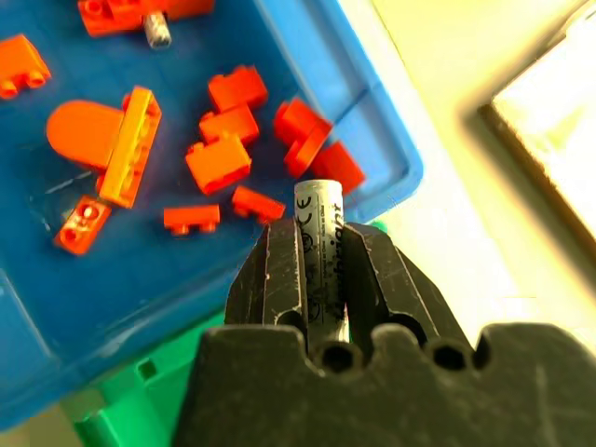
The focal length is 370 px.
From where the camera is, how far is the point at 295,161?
0.196 metres

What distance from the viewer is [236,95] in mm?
205

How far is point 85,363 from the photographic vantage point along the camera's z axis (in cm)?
14.9

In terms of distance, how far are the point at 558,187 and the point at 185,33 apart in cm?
25.4

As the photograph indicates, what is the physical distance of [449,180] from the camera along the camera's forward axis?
0.751 feet

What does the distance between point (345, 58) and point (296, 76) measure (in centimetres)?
3.0

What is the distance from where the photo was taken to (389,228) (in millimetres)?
216

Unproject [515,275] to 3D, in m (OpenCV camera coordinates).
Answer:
(0.139, 0.033, 0.228)

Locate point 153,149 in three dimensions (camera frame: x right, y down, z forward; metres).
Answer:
(-0.078, -0.041, 0.205)

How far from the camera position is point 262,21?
0.218 meters

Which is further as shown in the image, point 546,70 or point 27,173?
point 546,70

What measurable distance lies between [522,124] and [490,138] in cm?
2.2

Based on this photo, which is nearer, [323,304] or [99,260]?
[323,304]

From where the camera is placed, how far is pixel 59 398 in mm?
146

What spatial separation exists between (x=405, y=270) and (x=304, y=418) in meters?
0.041

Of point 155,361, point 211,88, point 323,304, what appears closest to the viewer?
point 323,304

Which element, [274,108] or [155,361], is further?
[274,108]

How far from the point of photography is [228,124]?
0.201 m

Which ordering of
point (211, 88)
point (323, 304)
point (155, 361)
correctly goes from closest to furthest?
point (323, 304)
point (155, 361)
point (211, 88)

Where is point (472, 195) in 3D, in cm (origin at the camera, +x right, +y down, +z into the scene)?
(11.3, -1.8, 23.0)

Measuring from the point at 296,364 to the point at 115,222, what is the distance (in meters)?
0.171

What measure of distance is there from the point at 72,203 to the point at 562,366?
0.213 m

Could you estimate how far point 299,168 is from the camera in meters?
0.199
